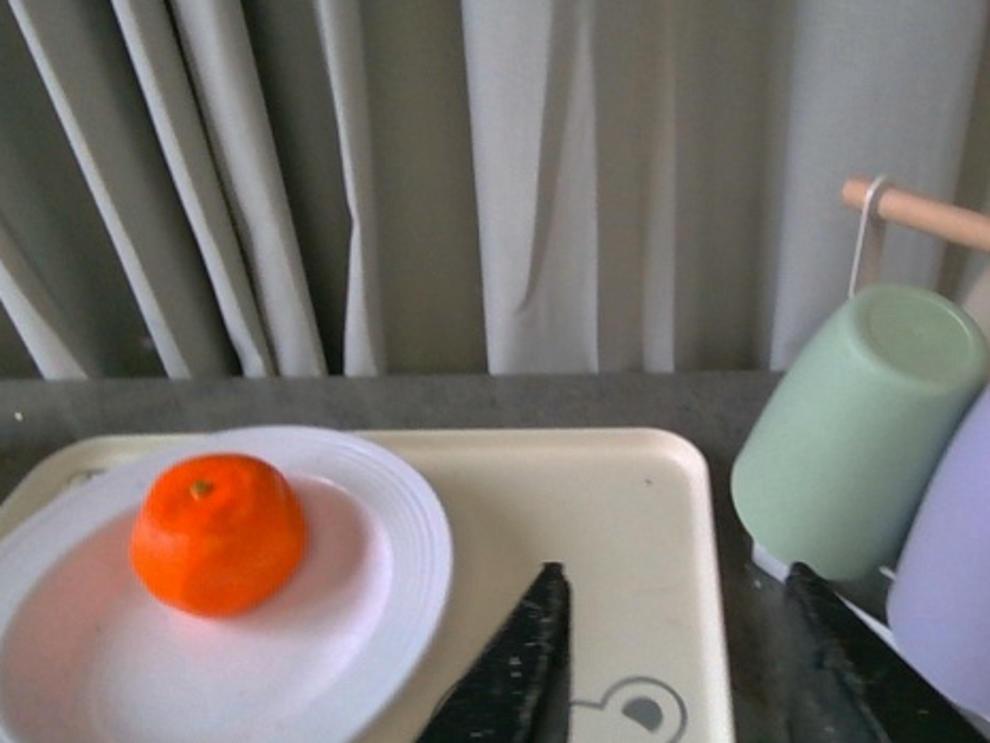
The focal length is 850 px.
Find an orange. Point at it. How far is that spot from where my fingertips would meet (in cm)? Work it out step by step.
Where the fingertips would meet: pixel (673, 587), depth ≈ 10.0 cm
Orange: pixel (220, 535), depth ≈ 36.5 cm
Ahead = object depth - fingertip depth = 36.5 - 10.0 = 26.5 cm
Right of the fingertips ≈ -17.5 cm
Down from the fingertips ≈ 3.7 cm
Distance = sqrt(ahead^2 + right^2 + down^2) = sqrt(26.5^2 + (-17.5)^2 + 3.7^2) = 32.0 cm
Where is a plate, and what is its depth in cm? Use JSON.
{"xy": [103, 718], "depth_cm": 35.5}
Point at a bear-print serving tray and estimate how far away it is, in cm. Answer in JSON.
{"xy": [603, 503], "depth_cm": 45.5}
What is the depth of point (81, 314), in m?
0.560
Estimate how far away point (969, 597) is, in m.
0.269
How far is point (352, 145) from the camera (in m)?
0.458
